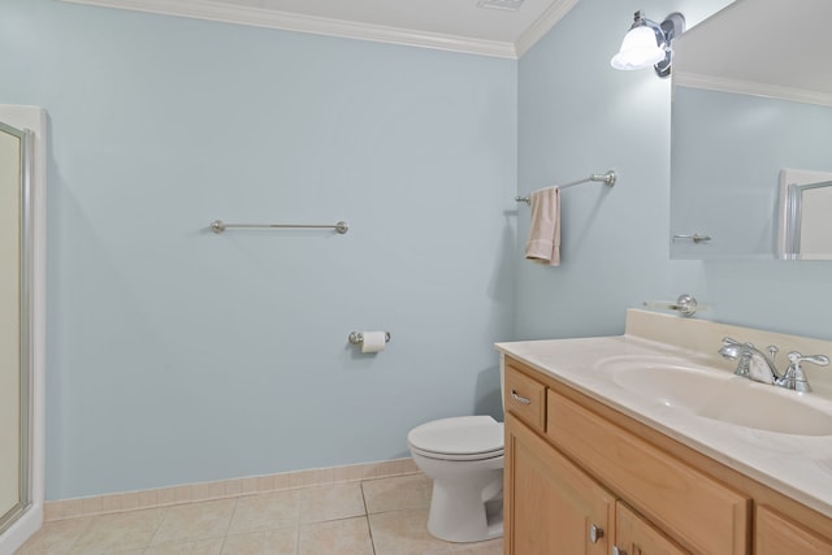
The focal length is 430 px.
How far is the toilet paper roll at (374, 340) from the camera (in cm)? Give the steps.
Opposite edges: (361, 339), (388, 339)
True span ≈ 12.8 cm
Span in the image = 388 − 361 = 27 px
Depth = focal length × true span / span in the image = 430 × 12.8 / 27 = 203.9 cm
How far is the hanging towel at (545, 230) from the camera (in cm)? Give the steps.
Opposite edges: (545, 187), (545, 264)
True span ≈ 33.1 cm
Span in the image = 264 − 187 = 77 px
Depth = focal length × true span / span in the image = 430 × 33.1 / 77 = 184.8 cm
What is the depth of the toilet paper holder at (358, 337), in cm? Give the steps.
Opposite edges: (348, 338), (391, 338)
True span ≈ 21.4 cm
Span in the image = 391 − 348 = 43 px
Depth = focal length × true span / span in the image = 430 × 21.4 / 43 = 214.0 cm
